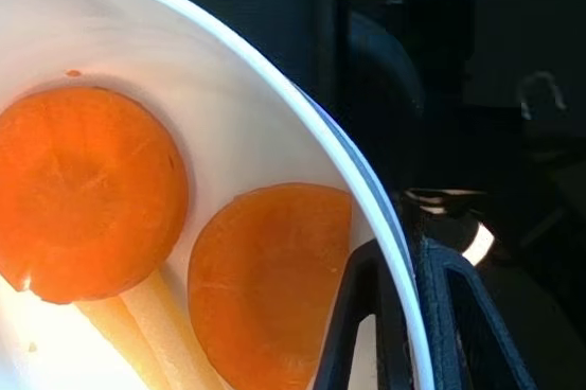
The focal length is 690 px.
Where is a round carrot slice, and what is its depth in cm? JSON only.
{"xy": [269, 252], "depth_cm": 13.6}
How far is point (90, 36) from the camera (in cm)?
12.5
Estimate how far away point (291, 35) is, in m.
0.213
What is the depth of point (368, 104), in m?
0.222
